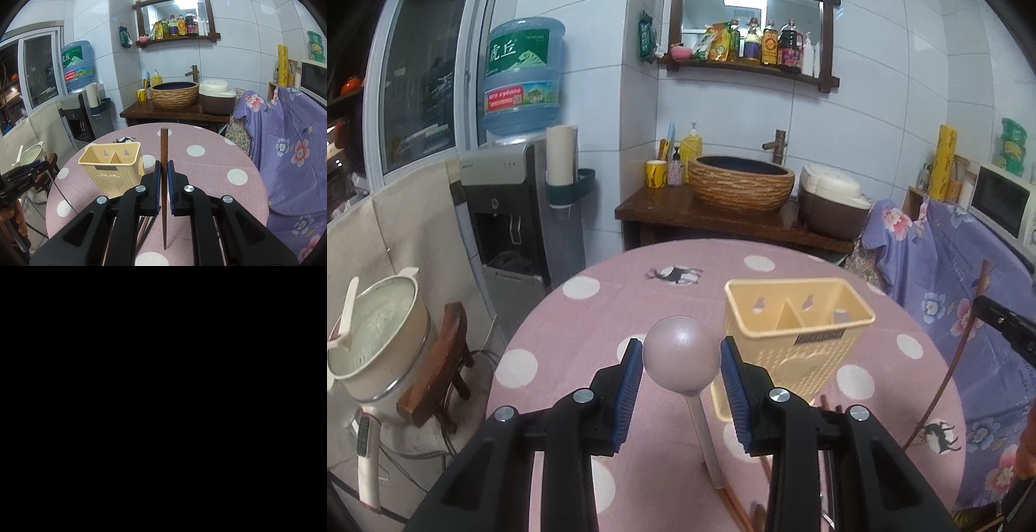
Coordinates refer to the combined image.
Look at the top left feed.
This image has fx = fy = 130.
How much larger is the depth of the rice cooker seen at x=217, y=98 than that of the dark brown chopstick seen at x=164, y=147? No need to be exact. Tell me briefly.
My estimate is 51 cm.
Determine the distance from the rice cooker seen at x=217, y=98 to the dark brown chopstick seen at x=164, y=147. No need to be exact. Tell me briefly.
About 62 cm, straight-line.
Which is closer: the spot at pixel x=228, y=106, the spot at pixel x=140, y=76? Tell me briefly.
The spot at pixel x=228, y=106, it seems.
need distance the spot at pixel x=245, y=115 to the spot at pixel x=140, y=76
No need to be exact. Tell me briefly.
approx 101 cm
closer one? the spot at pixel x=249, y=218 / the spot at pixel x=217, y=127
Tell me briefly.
The nearer one is the spot at pixel x=249, y=218.
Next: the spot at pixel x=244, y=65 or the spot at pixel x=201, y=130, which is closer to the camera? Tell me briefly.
Looks like the spot at pixel x=201, y=130.
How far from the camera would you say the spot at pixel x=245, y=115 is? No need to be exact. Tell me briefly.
It's 60 cm away.
